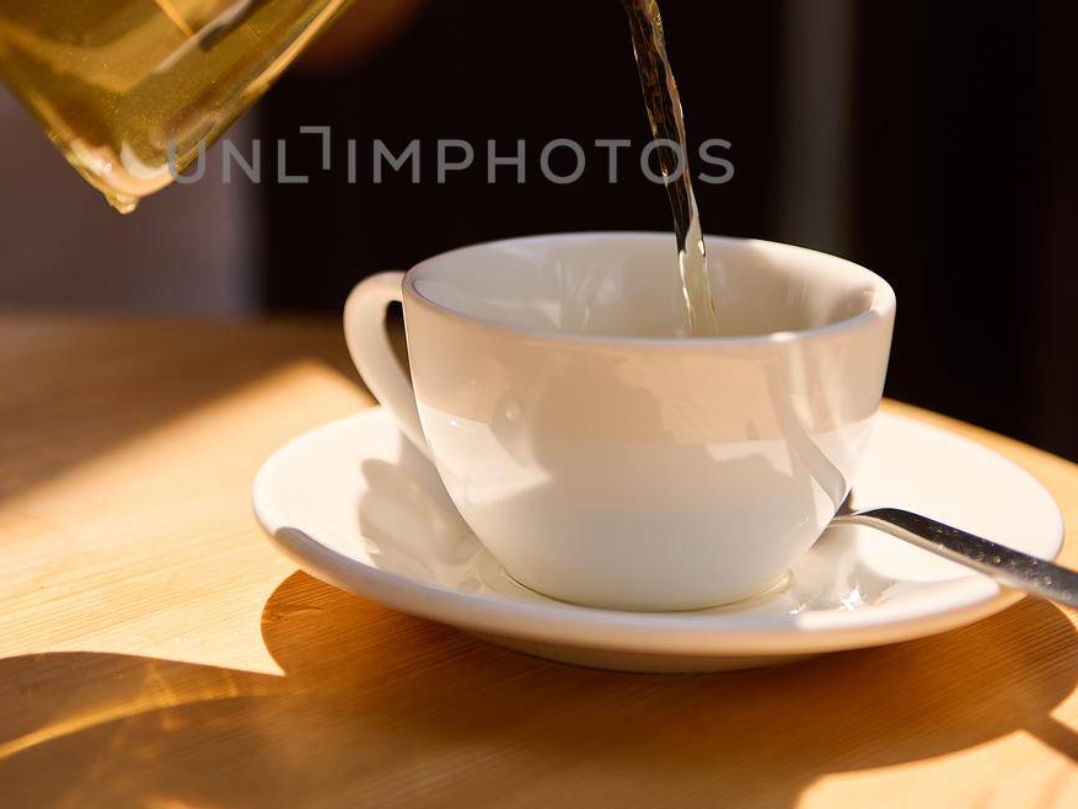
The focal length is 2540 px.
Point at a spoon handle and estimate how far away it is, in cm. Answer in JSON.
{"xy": [1013, 568], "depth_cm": 45.6}
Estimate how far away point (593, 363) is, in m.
0.463
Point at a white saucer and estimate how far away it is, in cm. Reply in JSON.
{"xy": [810, 611], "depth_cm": 48.8}
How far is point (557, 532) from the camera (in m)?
0.479
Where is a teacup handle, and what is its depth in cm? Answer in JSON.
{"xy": [382, 353], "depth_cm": 53.8}
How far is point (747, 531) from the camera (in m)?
0.476
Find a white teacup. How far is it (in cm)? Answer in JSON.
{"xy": [632, 406], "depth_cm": 46.3}
